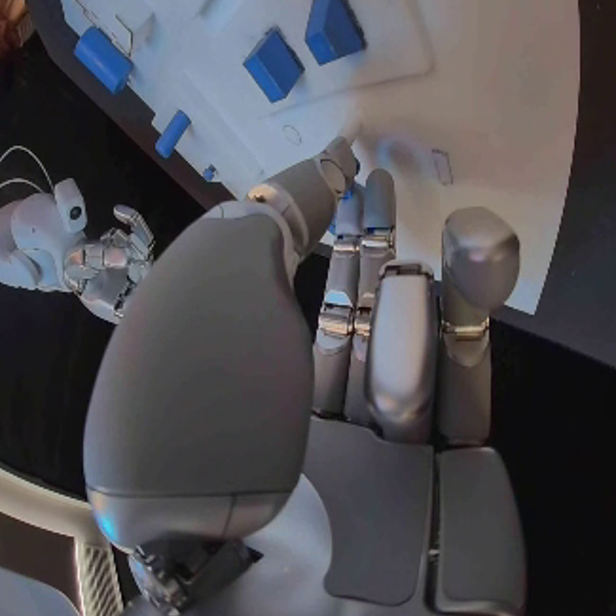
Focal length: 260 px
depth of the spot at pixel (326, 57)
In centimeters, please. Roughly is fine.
Estimated at 7 centimeters.

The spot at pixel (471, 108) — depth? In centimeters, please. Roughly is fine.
Depth: 8 centimeters.

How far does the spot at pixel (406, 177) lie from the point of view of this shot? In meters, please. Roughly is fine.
0.13 meters.

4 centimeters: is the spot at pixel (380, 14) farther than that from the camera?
Yes

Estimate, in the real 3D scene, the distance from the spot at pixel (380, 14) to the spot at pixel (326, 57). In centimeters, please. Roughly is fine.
I'd say 2 centimeters.

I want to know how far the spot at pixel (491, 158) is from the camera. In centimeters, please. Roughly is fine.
It's roughly 9 centimeters from the lens.

